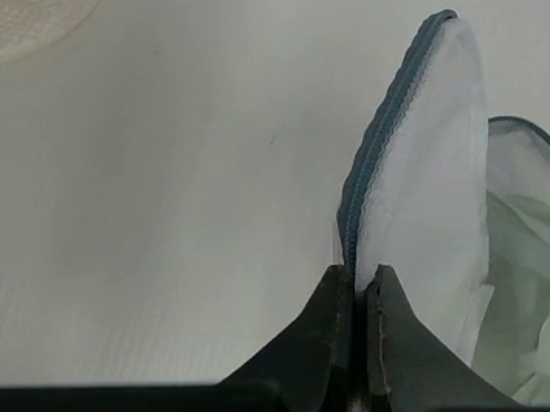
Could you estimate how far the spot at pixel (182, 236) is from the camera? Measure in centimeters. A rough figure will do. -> 36 centimeters
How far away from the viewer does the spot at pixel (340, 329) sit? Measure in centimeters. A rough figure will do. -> 10 centimeters
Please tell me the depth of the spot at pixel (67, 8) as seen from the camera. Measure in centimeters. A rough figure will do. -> 35 centimeters
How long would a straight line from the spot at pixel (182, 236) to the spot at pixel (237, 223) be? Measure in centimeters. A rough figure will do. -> 3 centimeters
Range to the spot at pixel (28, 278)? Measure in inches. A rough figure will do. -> 14 inches
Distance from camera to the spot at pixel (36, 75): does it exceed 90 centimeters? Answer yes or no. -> no
